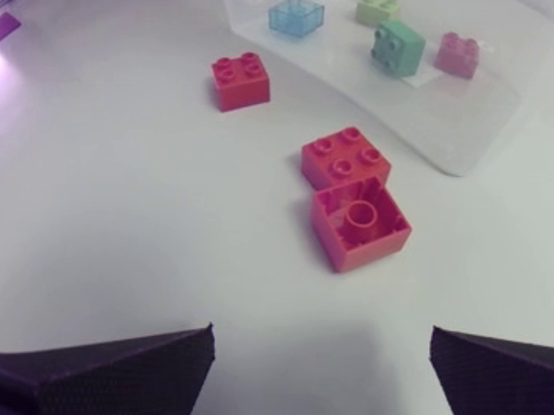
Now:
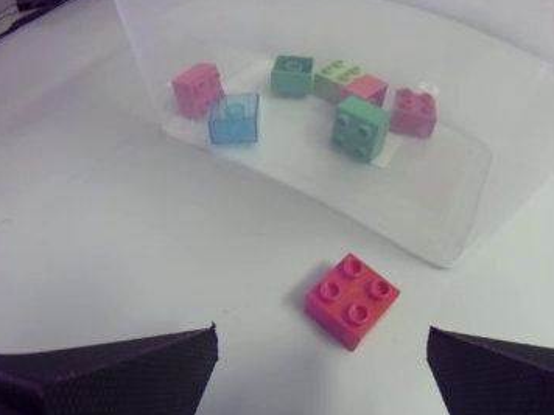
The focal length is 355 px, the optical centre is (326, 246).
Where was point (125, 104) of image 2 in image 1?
[205, 10]
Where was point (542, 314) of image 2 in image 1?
[551, 260]
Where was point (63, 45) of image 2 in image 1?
out of view
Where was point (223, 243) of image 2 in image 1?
[254, 114]
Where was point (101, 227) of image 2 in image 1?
[154, 90]
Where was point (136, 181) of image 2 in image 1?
[196, 62]
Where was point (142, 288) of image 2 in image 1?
[171, 136]
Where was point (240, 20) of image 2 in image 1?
out of view
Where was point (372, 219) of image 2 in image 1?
[397, 124]
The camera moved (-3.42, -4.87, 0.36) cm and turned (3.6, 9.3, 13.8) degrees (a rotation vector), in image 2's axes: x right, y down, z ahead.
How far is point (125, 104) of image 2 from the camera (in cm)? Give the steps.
Same point in image 1: (205, 10)
Lens distortion: too large to triangulate
Depth by eye ≈ 25.4 cm
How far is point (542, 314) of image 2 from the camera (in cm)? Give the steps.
Same point in image 1: (551, 260)
Lens distortion: too large to triangulate
Depth by eye ≈ 18.1 cm
